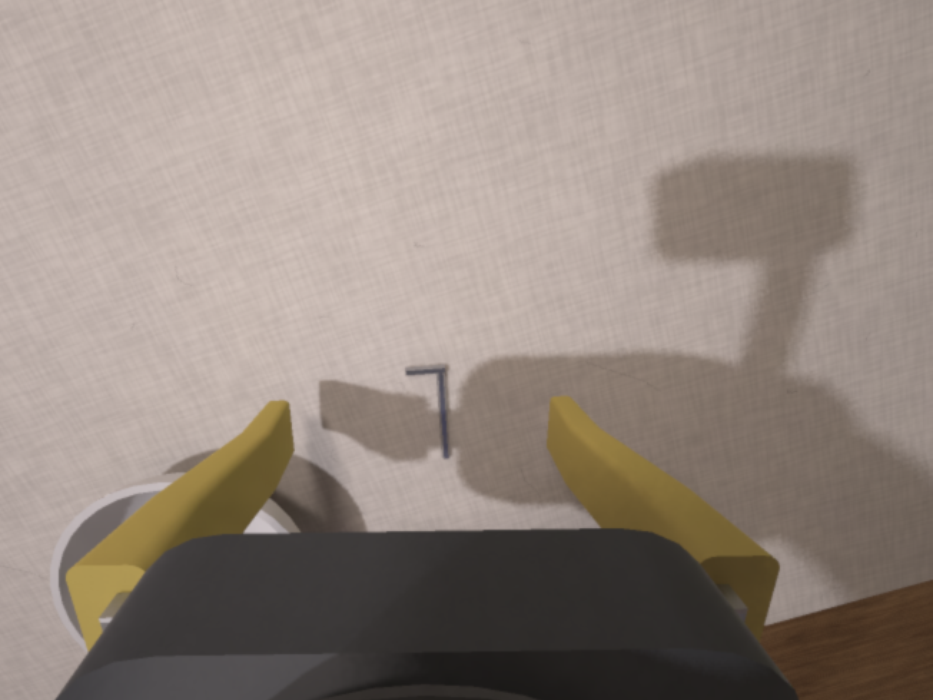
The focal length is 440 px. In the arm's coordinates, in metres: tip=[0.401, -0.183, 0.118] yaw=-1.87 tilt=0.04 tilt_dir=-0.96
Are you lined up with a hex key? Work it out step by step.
Hex key: pixel (441, 401)
Where the gripper would land: (418, 396)
Error right in the picture: about 0.009 m
Error up in the picture: about -0.001 m
Picture right, in the arm's axes = (cos(yaw), sin(yaw)) = (cos(-1.87), sin(-1.87)) = (-0.295, -0.956)
Picture up, in the arm's axes = (-sin(yaw), cos(yaw)) = (0.956, -0.295)
Move = error right * picture right + error up * picture up = 0.009 * (-0.295, -0.956) + (-0.001) * (0.956, -0.295) = (-0.004, -0.008) m
Target = tip + move = (0.401, -0.183) + (-0.004, -0.008) = (0.397, -0.191) m
Length of the move = sqrt((-0.004)^2 + (-0.008)^2) = 0.009 m
Lined up (within 0.02 m)? 0.009 < 0.02, so yes
